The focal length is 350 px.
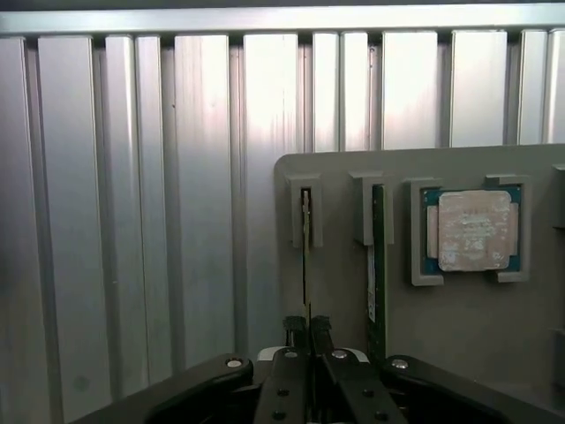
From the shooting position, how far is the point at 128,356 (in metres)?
0.211

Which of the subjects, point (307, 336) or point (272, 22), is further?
point (272, 22)

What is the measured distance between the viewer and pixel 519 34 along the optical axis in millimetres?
195

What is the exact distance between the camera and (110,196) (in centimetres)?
20.4

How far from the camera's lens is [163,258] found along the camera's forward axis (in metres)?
0.206

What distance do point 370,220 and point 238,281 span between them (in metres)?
0.085

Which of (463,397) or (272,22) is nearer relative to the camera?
(463,397)

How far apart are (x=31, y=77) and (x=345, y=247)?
20.8cm

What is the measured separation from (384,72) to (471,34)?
0.174 ft

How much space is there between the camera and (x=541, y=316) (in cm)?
19.6

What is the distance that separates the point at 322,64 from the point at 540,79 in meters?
0.124

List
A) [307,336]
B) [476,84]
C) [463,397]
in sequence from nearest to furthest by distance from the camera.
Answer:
[463,397] → [307,336] → [476,84]

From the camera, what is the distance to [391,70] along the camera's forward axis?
19.5 cm

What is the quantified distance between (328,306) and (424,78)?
140mm

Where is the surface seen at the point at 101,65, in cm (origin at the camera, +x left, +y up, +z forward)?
(10.5, 8.8, 20.0)

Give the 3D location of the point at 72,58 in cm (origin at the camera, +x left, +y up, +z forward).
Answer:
(12.1, 9.1, 19.9)

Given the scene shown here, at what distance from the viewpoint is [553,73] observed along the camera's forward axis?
194mm

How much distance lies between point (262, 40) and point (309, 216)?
0.105m

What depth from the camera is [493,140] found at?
196 mm

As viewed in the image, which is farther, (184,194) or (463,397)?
(184,194)

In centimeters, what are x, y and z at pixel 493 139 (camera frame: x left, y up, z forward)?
(-12.0, 4.4, 19.6)

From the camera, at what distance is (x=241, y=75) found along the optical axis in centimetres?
20.1

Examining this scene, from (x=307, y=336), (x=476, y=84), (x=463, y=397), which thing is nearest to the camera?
(x=463, y=397)
